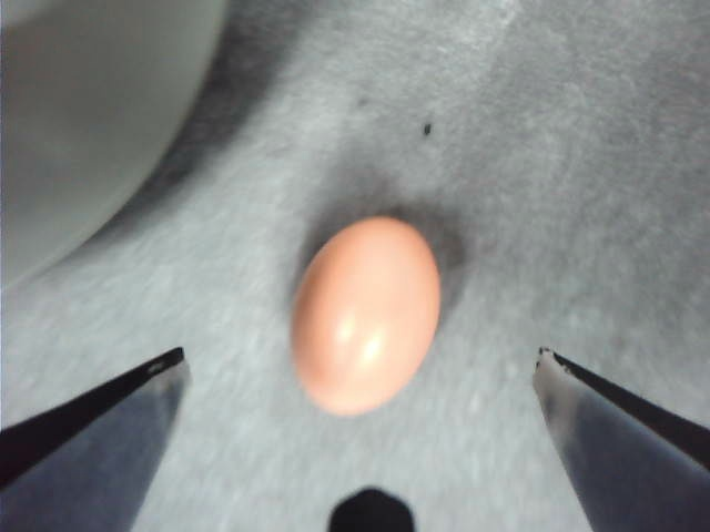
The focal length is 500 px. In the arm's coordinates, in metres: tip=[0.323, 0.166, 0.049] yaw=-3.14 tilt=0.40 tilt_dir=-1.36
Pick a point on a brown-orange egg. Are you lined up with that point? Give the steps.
Brown-orange egg: pixel (366, 314)
Where the gripper would land: (365, 357)
Error right in the picture: about 0.001 m
Error up in the picture: about 0.012 m
Picture right, in the arm's axes = (cos(yaw), sin(yaw)) = (cos(-3.14), sin(-3.14)) = (-1.000, -0.002)
Picture up, in the arm's axes = (-sin(yaw), cos(yaw)) = (0.002, -1.000)
Move = error right * picture right + error up * picture up = 0.001 * (-1.000, -0.002) + 0.012 * (0.002, -1.000) = (-0.001, -0.012) m
Goal = tip + move = (0.323, 0.166) + (-0.001, -0.012) = (0.322, 0.154) m
Distance to move = sqrt((-0.001)^2 + (-0.012)^2) = 0.012 m
Lined up (within 0.02 m)? 0.012 < 0.02, so yes
